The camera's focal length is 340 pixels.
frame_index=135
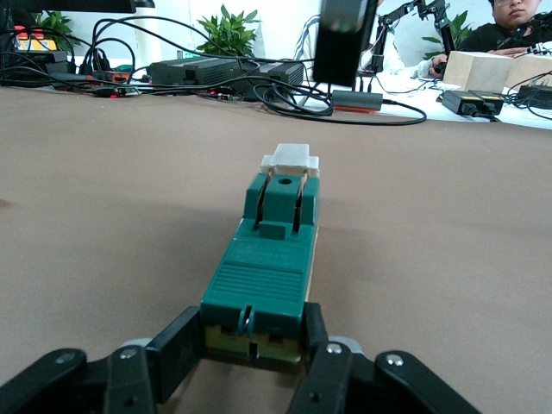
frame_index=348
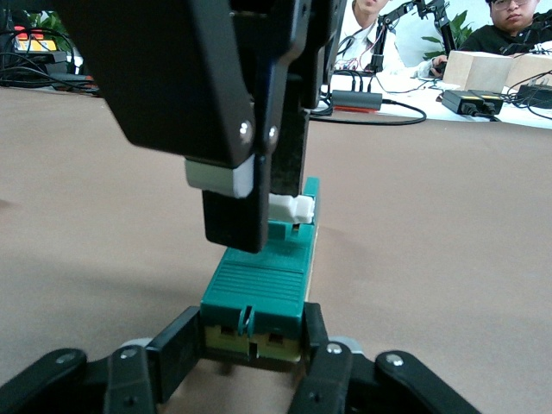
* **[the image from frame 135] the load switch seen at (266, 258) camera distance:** 0.16 metres
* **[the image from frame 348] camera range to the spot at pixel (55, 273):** 0.19 metres
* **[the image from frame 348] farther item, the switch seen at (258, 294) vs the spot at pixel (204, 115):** The switch seen at (258, 294)
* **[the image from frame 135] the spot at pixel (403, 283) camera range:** 0.20 metres
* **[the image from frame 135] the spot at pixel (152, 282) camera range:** 0.19 metres
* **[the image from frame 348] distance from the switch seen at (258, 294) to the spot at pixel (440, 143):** 0.40 metres
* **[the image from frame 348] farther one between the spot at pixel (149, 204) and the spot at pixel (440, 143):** The spot at pixel (440, 143)
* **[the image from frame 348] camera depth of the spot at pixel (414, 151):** 0.41 metres
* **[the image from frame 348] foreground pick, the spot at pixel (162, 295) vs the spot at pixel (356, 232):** The spot at pixel (162, 295)
